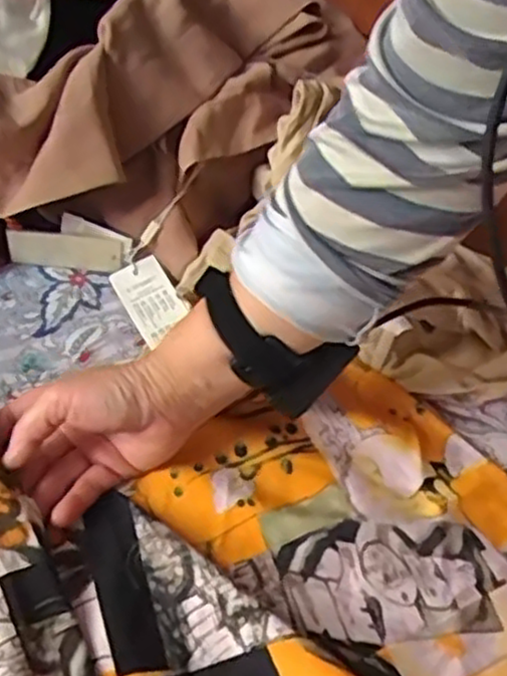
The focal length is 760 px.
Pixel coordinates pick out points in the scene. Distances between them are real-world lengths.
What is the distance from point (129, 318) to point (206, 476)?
0.466ft

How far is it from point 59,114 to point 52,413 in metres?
0.206

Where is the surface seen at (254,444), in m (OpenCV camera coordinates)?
(0.000, 0.071, 0.511)

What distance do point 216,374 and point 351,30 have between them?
1.233 feet

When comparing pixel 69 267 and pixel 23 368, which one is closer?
pixel 23 368

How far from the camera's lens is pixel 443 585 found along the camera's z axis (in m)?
0.466

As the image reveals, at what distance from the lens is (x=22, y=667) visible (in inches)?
15.57

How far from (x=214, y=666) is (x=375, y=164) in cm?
28.4

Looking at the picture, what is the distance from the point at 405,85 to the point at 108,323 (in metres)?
0.305

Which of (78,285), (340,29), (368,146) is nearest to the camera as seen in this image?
(368,146)

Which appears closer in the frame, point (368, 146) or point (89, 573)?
point (368, 146)

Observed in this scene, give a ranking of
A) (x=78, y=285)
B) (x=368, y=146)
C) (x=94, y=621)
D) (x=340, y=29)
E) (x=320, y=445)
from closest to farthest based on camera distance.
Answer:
1. (x=368, y=146)
2. (x=94, y=621)
3. (x=320, y=445)
4. (x=78, y=285)
5. (x=340, y=29)

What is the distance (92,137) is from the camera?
52.0 centimetres

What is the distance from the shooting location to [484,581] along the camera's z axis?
471mm

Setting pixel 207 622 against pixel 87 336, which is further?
pixel 87 336

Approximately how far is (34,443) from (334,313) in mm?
201

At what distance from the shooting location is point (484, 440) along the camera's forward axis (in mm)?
534

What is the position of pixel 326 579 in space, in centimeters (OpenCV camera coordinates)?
(4.4, 14.5, 46.5)

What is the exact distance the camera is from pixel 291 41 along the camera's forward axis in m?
0.642

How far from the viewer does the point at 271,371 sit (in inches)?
17.78

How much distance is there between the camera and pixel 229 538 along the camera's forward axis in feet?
1.564

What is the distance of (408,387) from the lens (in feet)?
1.793

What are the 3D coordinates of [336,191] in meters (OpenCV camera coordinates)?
(0.042, -0.074, 0.382)
